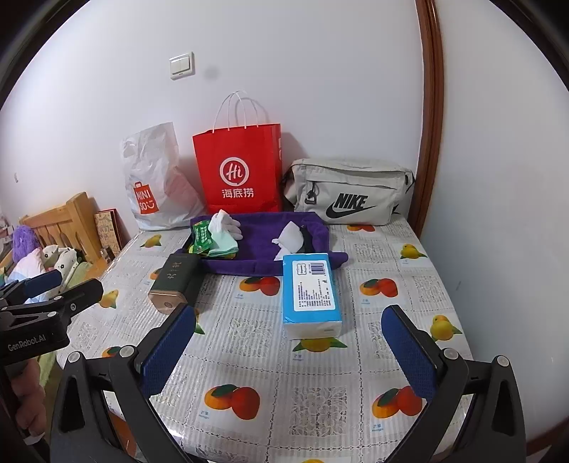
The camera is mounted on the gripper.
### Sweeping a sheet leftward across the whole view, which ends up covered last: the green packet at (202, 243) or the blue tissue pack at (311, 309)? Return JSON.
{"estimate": "the green packet"}

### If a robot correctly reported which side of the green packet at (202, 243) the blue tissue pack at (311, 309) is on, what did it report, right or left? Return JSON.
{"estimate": "right"}

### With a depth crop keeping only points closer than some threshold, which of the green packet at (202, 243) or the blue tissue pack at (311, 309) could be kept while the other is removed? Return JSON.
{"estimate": "the blue tissue pack"}

